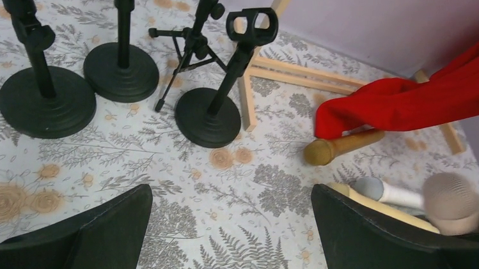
### Estimate the left/right move needed to align the gripper with the white microphone at pixel (387,193). (Unit: meters) Round it.
right 0.27

### Please estimate how far the white microphone at pixel (387,193) lies ahead of the gripper tips along its pointing axis. (Unit: meters) Round it.
0.18

